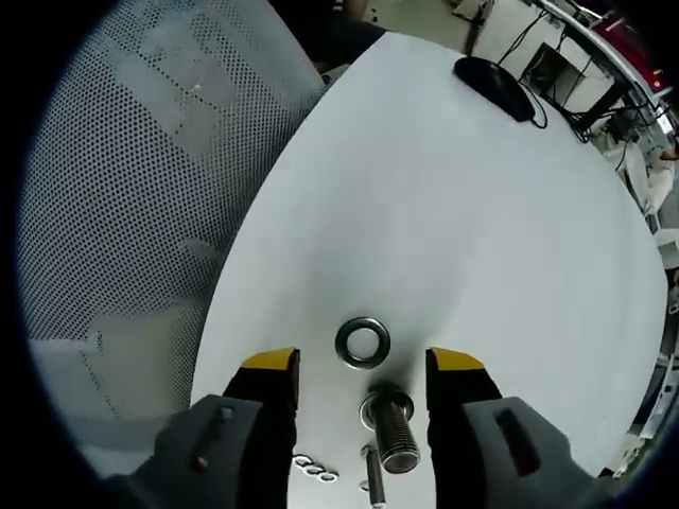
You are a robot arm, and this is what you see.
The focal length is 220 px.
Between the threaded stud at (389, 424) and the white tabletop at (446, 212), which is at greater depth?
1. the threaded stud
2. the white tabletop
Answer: 2
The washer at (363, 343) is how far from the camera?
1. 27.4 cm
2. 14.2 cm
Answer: 2
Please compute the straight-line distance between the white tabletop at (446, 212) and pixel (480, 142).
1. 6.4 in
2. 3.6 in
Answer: 2
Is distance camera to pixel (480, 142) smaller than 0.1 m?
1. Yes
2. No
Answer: 2
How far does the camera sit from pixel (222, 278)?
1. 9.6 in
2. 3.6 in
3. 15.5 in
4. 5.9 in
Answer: 4
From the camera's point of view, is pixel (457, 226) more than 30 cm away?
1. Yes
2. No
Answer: 2
